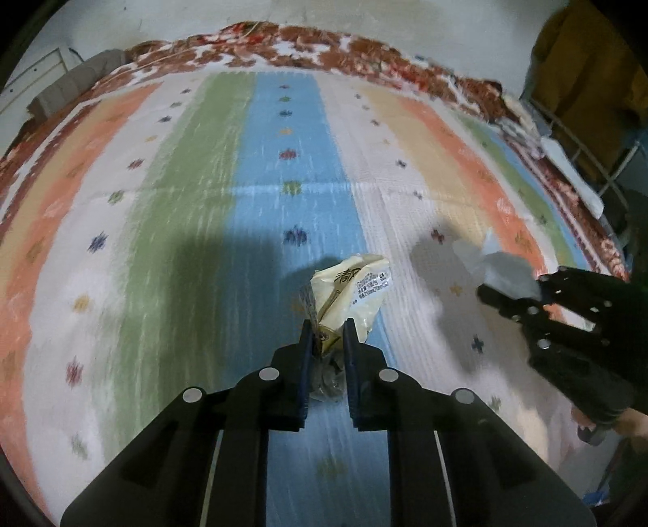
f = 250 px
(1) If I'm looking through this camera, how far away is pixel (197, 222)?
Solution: 19.0 centimeters
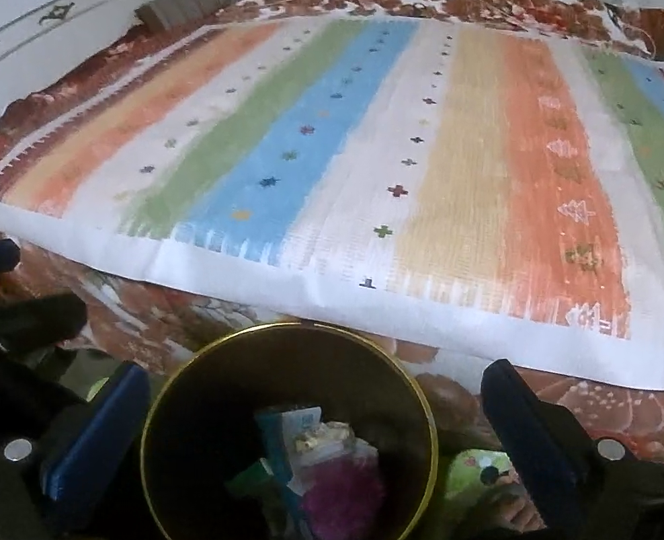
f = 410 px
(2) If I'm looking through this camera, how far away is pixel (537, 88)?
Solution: 57.8 centimeters
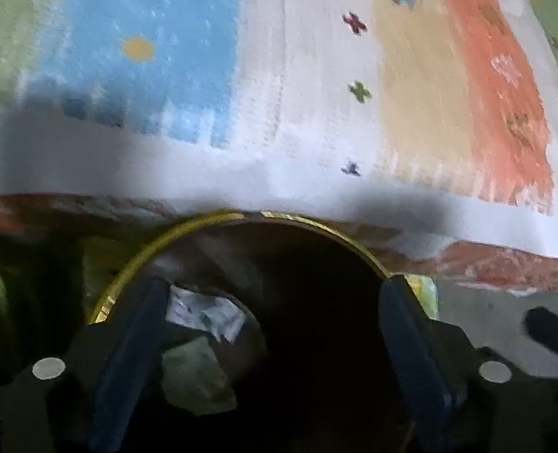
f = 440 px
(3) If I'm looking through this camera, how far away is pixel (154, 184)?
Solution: 24.9 centimeters
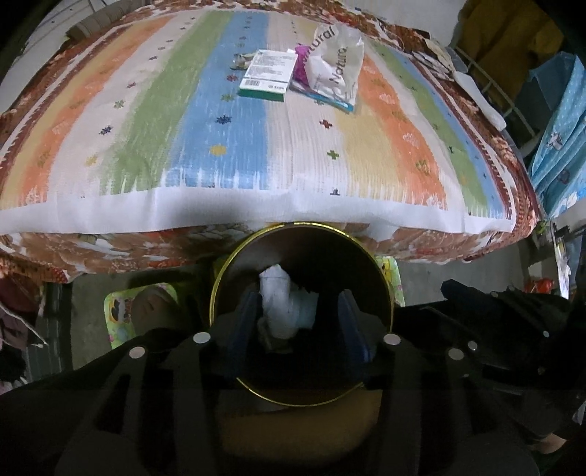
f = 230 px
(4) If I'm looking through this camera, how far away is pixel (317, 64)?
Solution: 26.9 centimeters
